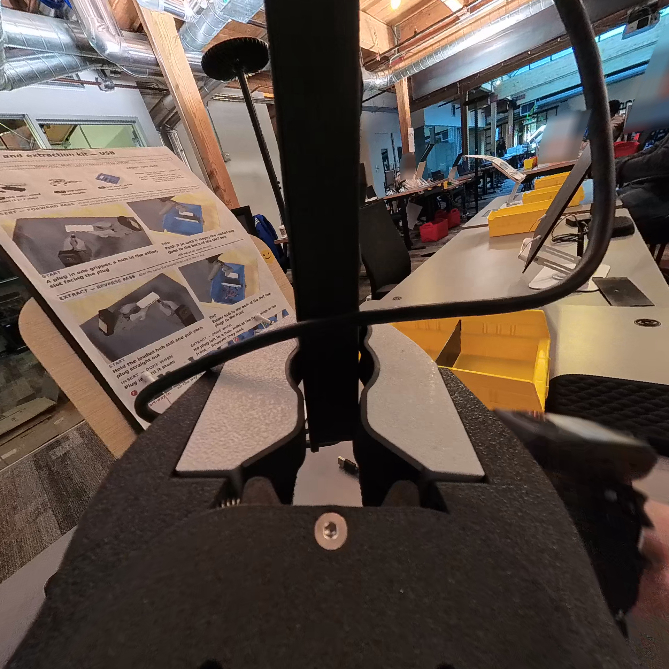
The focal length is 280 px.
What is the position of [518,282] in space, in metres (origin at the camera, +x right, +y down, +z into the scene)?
(0.609, -0.172, 0.927)

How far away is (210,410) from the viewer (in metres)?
0.076

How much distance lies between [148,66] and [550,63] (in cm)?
641.3

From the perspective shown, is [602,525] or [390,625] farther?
[602,525]

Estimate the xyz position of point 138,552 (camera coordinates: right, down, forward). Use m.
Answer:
(-0.034, 0.038, 0.049)

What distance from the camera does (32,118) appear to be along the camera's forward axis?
2.625 m

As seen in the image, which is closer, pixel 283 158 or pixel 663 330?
pixel 283 158

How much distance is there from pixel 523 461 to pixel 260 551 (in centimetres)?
6.0

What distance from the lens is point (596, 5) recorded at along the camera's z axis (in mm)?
3843

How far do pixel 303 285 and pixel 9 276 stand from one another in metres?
7.039

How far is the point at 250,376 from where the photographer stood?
88mm

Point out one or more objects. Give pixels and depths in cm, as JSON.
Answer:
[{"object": "small loose plug", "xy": [347, 465], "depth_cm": 40.9}, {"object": "yellow bin", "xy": [499, 365], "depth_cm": 54.0}, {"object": "long black USB hub", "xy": [315, 181], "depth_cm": 7.4}, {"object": "wooden board", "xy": [52, 348], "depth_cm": 30.1}]

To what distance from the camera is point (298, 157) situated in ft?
0.233

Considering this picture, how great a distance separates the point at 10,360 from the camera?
14.817 ft

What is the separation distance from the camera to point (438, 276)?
3.819 ft

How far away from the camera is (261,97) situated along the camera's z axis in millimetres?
4912

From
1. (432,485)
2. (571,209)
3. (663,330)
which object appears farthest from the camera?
(571,209)

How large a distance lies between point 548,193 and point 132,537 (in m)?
2.183
